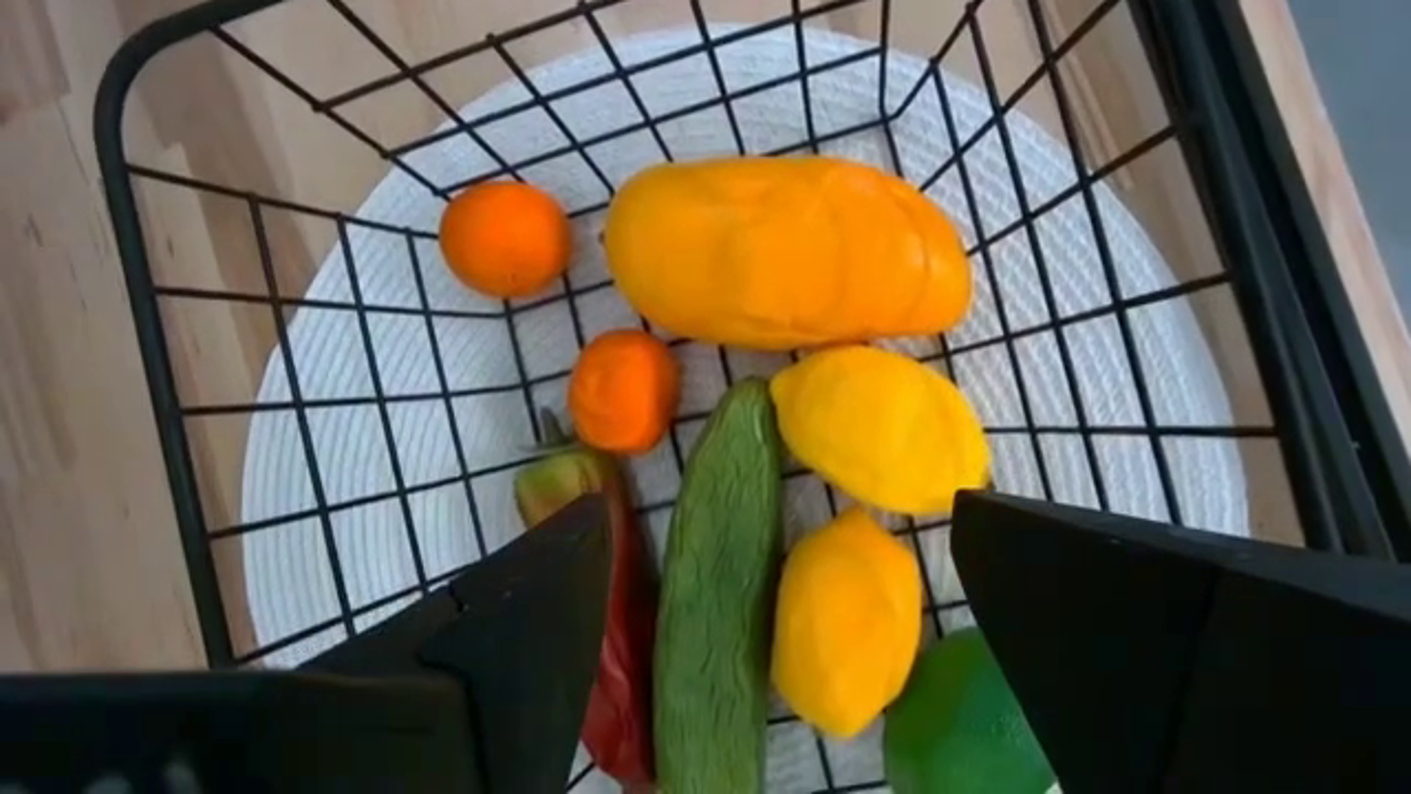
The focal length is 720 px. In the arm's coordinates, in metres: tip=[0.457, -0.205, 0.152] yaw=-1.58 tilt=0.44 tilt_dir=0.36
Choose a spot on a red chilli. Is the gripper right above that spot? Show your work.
Red chilli: pixel (618, 660)
Spot straight below the gripper: (817, 479)
Error right in the picture: about -0.066 m
Error up in the picture: about -0.062 m
Picture right, in the arm's axes = (cos(yaw), sin(yaw)) = (cos(-1.58), sin(-1.58)) = (-0.009, -1.000)
Picture up, in the arm's axes = (-sin(yaw), cos(yaw)) = (1.000, -0.009)
Move = error right * picture right + error up * picture up = -0.066 * (-0.009, -1.000) + (-0.062) * (1.000, -0.009) = (-0.061, 0.067) m
Goal = tip + move = (0.457, -0.205) + (-0.061, 0.067) = (0.396, -0.138) m
Distance to move = sqrt((-0.061)^2 + 0.067^2) = 0.091 m
Lined up (within 0.02 m)? 0.091 >= 0.02, so no
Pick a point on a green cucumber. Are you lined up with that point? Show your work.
Green cucumber: pixel (722, 585)
Spot straight below the gripper: (817, 479)
Error right in the picture: about -0.030 m
Error up in the picture: about -0.033 m
Picture right, in the arm's axes = (cos(yaw), sin(yaw)) = (cos(-1.58), sin(-1.58)) = (-0.009, -1.000)
Picture up, in the arm's axes = (-sin(yaw), cos(yaw)) = (1.000, -0.009)
Move = error right * picture right + error up * picture up = -0.030 * (-0.009, -1.000) + (-0.033) * (1.000, -0.009) = (-0.033, 0.030) m
Goal = tip + move = (0.457, -0.205) + (-0.033, 0.030) = (0.424, -0.175) m
Distance to move = sqrt((-0.033)^2 + 0.030^2) = 0.045 m
Lined up (within 0.02 m)? 0.045 >= 0.02, so no
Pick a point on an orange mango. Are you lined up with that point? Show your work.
Orange mango: pixel (788, 250)
Spot straight below the gripper: (817, 479)
Error right in the picture: about -0.007 m
Error up in the picture: about 0.067 m
Picture right, in the arm's axes = (cos(yaw), sin(yaw)) = (cos(-1.58), sin(-1.58)) = (-0.009, -1.000)
Picture up, in the arm's axes = (-sin(yaw), cos(yaw)) = (1.000, -0.009)
Move = error right * picture right + error up * picture up = -0.007 * (-0.009, -1.000) + 0.067 * (1.000, -0.009) = (0.067, 0.006) m
Goal = tip + move = (0.457, -0.205) + (0.067, 0.006) = (0.524, -0.199) m
Distance to move = sqrt(0.067^2 + 0.006^2) = 0.067 m
Lined up (within 0.02 m)? 0.067 >= 0.02, so no
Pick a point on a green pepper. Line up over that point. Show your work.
Green pepper: pixel (951, 717)
Spot straight below the gripper: (817, 479)
Error right in the picture: about 0.040 m
Error up in the picture: about -0.071 m
Picture right, in the arm's axes = (cos(yaw), sin(yaw)) = (cos(-1.58), sin(-1.58)) = (-0.009, -1.000)
Picture up, in the arm's axes = (-sin(yaw), cos(yaw)) = (1.000, -0.009)
Move = error right * picture right + error up * picture up = 0.040 * (-0.009, -1.000) + (-0.071) * (1.000, -0.009) = (-0.071, -0.039) m
Goal = tip + move = (0.457, -0.205) + (-0.071, -0.039) = (0.386, -0.244) m
Distance to move = sqrt((-0.071)^2 + (-0.039)^2) = 0.081 m
Lined up before moving (within 0.02 m)? 0.081 >= 0.02, so no
